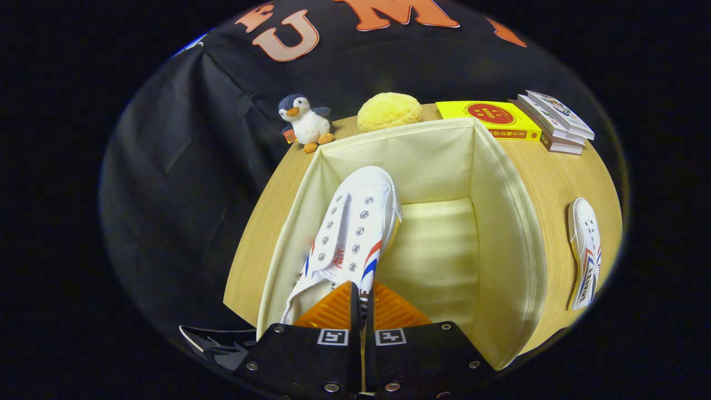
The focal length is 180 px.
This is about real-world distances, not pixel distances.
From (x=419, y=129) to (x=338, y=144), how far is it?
0.096m

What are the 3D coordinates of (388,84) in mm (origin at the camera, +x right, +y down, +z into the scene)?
(99, -522, 526)

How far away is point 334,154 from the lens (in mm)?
215

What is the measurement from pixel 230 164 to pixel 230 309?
0.789 meters

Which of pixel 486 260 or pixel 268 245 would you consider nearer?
pixel 486 260

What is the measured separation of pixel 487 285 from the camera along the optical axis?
0.149m

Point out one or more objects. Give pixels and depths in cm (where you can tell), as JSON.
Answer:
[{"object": "white shoe", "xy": [356, 228]}, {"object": "open box", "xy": [502, 221], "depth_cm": 12.1}]

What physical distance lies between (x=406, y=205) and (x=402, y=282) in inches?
5.57

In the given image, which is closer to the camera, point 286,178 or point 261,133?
point 286,178

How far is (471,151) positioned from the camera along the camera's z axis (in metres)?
0.176

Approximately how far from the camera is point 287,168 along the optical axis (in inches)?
22.38

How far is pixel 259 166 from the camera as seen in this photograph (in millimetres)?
851

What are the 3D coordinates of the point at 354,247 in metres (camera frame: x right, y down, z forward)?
(-0.006, 0.037, 0.142)

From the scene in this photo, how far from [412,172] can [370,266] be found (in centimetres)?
15.2

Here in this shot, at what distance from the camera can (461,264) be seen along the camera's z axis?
0.207 metres

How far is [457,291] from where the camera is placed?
0.185 metres

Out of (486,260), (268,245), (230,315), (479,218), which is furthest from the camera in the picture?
(230,315)

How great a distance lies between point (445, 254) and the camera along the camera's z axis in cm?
22.5
